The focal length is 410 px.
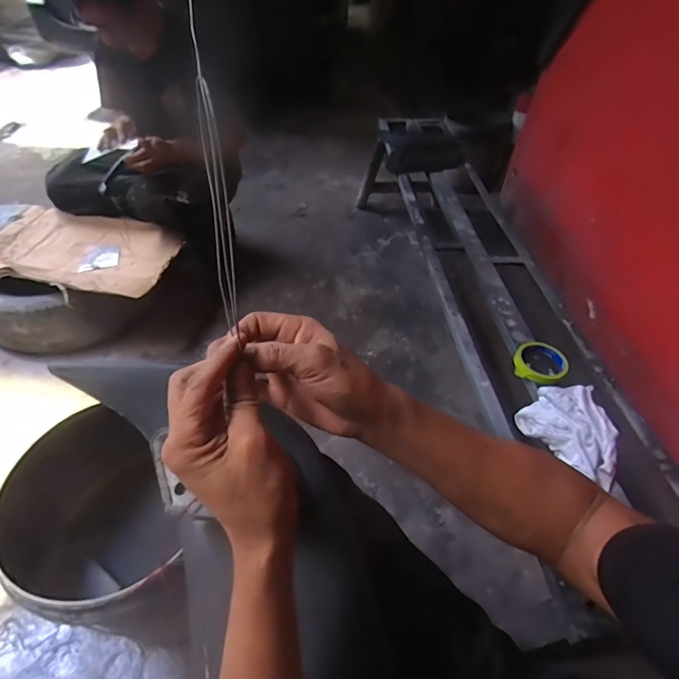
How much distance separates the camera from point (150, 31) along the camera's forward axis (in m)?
1.124

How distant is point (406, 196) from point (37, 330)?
1.119 metres

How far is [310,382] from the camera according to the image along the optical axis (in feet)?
1.021

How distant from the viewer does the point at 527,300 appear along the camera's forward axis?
1264 millimetres

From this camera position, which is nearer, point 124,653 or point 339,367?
point 339,367

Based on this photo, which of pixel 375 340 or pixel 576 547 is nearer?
pixel 576 547

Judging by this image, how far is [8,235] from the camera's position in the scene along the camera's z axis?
1.251m

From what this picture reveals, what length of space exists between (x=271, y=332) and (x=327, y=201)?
169.4 centimetres

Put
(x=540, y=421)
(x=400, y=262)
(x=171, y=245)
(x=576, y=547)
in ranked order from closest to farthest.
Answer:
(x=576, y=547), (x=540, y=421), (x=171, y=245), (x=400, y=262)

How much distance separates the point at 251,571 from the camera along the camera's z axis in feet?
0.866

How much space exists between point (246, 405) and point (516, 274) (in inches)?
45.85

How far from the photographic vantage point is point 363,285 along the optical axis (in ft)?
4.832

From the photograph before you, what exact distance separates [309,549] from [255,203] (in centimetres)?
165.3

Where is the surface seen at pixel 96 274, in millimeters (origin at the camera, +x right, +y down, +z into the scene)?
(-681, -181, 1160)

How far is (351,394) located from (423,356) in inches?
37.33

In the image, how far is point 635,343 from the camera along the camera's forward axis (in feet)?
3.429

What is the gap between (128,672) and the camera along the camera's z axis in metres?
0.712

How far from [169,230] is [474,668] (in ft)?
4.154

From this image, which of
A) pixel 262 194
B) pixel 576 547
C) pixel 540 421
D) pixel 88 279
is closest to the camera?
pixel 576 547

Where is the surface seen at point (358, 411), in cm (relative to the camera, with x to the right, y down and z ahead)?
(1.5, 5.7, 32.6)

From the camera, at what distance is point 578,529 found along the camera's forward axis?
1.191ft

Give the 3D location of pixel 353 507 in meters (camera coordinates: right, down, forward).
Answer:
(0.017, 0.198, 0.489)

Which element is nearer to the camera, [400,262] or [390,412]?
[390,412]
